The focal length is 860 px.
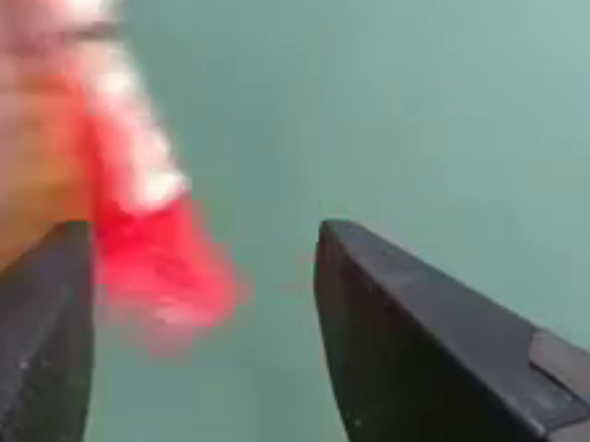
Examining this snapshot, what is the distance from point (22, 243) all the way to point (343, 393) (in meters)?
0.053

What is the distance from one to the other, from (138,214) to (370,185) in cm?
10.3

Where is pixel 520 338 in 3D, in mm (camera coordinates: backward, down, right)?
(-81, 10, 19)

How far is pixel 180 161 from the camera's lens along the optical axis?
22.7cm

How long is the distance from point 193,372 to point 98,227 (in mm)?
85

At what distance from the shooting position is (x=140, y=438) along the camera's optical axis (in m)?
0.196

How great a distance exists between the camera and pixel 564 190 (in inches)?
8.46

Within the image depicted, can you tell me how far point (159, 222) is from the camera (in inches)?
5.04

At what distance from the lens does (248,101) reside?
0.769 feet

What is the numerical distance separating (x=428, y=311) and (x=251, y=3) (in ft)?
0.597

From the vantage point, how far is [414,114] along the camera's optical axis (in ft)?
0.749

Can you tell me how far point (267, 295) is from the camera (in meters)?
0.209

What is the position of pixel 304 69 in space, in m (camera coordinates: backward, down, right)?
(-0.237, -0.042, 0.002)

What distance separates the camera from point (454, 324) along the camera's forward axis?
0.271 ft

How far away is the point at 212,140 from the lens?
0.753ft

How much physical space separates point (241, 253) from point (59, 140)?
9.8 cm

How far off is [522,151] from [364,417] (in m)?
0.136

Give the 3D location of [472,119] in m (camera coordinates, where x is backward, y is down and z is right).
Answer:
(-0.226, -0.026, 0.044)
